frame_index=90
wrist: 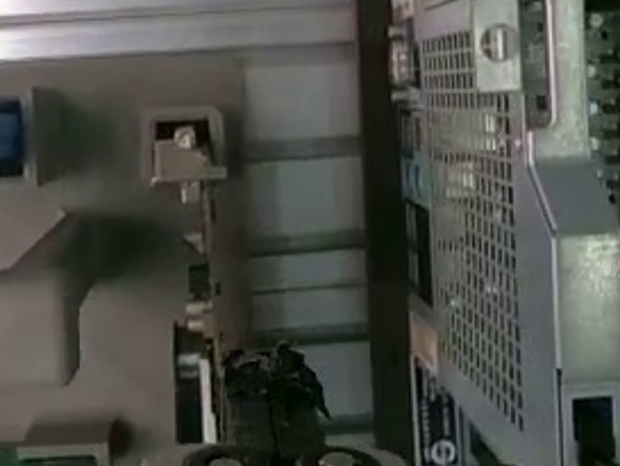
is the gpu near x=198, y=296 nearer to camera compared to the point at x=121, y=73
yes
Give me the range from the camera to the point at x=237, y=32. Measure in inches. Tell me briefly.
The camera sees the point at x=237, y=32 at a depth of 14.5 inches.
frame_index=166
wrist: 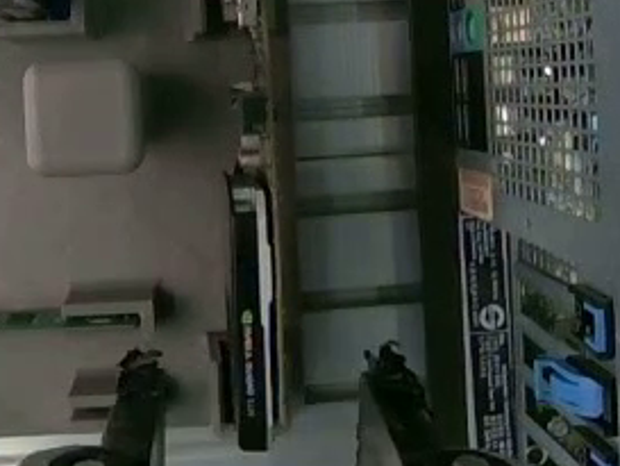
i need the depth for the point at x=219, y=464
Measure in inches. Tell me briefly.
Seen from the camera, the point at x=219, y=464 lies at a depth of 15.3 inches.
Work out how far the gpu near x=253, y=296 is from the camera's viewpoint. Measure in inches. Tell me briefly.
Along the camera's viewing axis, the gpu near x=253, y=296 is 11.7 inches out.
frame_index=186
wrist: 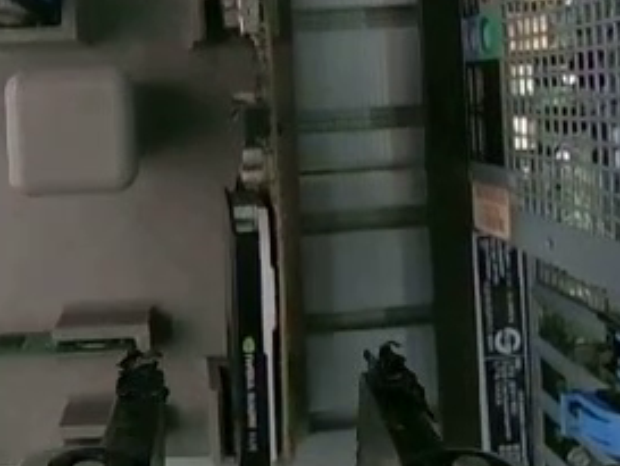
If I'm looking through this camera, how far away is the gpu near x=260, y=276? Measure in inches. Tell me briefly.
Measured from the camera, the gpu near x=260, y=276 is 10.9 inches away.
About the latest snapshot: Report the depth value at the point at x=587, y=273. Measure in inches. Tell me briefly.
The point at x=587, y=273 is at a depth of 10.0 inches.
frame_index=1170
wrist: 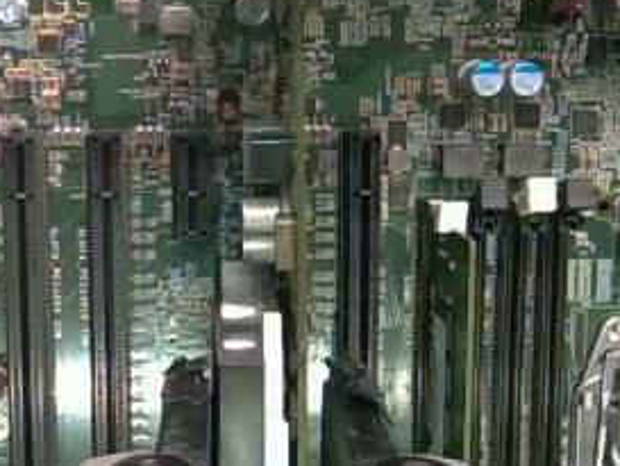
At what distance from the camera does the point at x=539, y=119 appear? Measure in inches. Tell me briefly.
Seen from the camera, the point at x=539, y=119 lies at a depth of 8.9 inches.
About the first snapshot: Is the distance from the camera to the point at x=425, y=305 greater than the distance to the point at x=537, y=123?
yes
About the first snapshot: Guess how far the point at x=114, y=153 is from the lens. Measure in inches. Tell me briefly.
Seen from the camera, the point at x=114, y=153 lies at a depth of 14.3 inches.
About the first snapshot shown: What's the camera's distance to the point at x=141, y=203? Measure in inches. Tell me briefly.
The z-distance from the camera to the point at x=141, y=203 is 14.5 inches.
